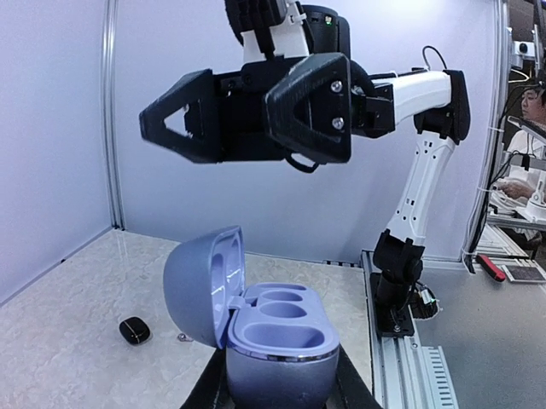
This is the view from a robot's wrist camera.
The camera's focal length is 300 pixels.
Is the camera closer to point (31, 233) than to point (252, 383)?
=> No.
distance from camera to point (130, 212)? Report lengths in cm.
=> 86.4
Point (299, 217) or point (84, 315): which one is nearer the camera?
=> point (84, 315)
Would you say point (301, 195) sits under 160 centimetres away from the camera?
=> Yes.
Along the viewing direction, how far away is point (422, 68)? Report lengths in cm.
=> 39.4
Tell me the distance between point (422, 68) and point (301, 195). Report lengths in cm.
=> 42.6
